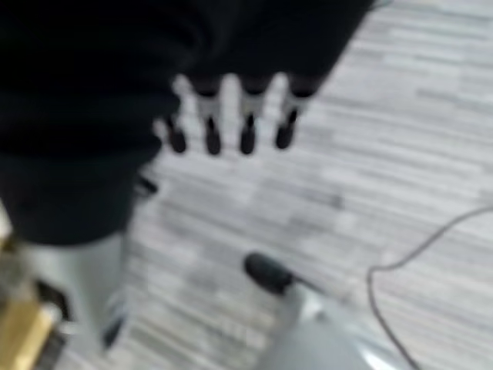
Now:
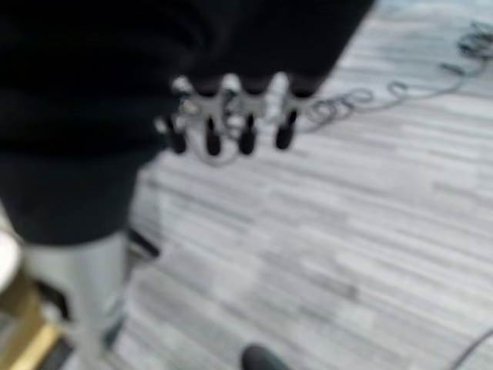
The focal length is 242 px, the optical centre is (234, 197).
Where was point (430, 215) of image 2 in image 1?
[412, 122]
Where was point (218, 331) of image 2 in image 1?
[221, 246]
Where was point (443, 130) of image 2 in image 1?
[431, 32]
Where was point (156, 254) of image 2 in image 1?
[156, 190]
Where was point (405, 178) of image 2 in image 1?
[390, 87]
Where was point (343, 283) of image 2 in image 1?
[329, 194]
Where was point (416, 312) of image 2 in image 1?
[392, 210]
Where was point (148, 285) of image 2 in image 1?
[152, 218]
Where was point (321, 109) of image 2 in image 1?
hidden
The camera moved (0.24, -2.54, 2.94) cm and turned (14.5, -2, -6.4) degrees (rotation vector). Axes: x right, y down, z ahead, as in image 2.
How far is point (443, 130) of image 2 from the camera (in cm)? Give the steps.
Same point in image 1: (431, 32)
Lens distortion: small
Without the rotation = (431, 32) rotated by (-14.5, 2, 6.4) degrees = (434, 127)
Shift in x = 434 − 443 = -9 px, too small to triangulate
Estimated depth ≈ 83.4 cm
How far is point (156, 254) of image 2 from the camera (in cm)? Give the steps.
Same point in image 1: (156, 190)
Lens distortion: small
Without the rotation = (156, 190) rotated by (-14.5, 2, 6.4) degrees = (162, 243)
Shift in y = 243 − 254 = -11 px
Pixels from centre = 243 − 197 = 46 px
Depth = (focal length × move down − pixels from centre × move ahead) ÷ shift = (242 × (-2.54) − 46 × 2.94) ÷ (-11) = (-614.68 − 135.24) ÷ (-11) = -749.92 ÷ (-11) = 68.2 cm
